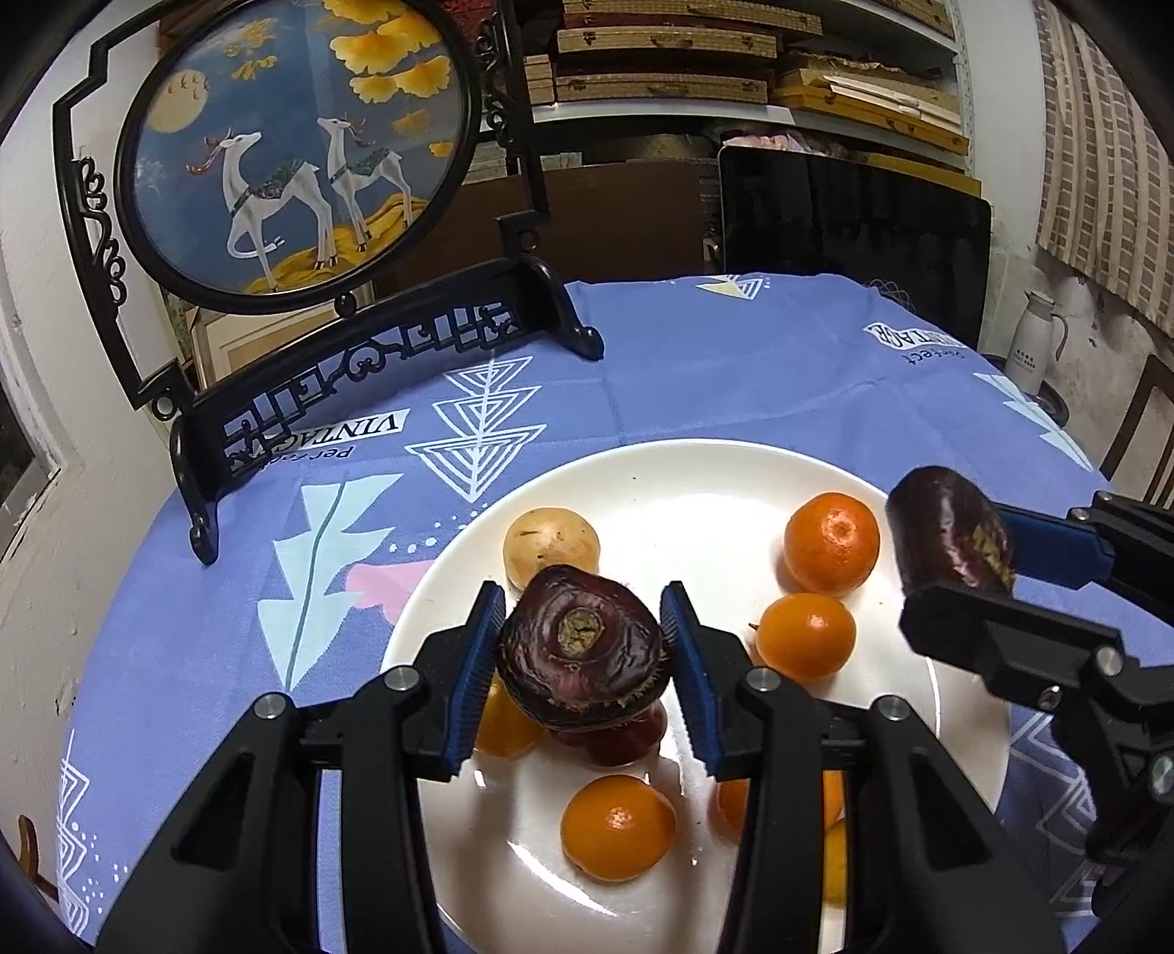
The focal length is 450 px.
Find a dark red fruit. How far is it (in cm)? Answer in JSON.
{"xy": [624, 738], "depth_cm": 12.4}
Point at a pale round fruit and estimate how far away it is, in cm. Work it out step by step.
Pixel: (551, 549)
Endpoints: (503, 559), (595, 532)
Size in the image = sqrt((595 - 503)^2 + (559 - 532)^2) = 96 px
Physical size ≈ 4.2 cm
Distance = focal length * physical size / size in the image = 450 * 4.2 / 96 = 19.7 cm
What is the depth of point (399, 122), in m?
0.25
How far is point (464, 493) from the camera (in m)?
0.28
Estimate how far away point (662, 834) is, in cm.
10.3
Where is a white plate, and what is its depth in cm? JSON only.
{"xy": [660, 483], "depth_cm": 23.1}
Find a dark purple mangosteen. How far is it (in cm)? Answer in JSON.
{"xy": [582, 646], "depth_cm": 10.0}
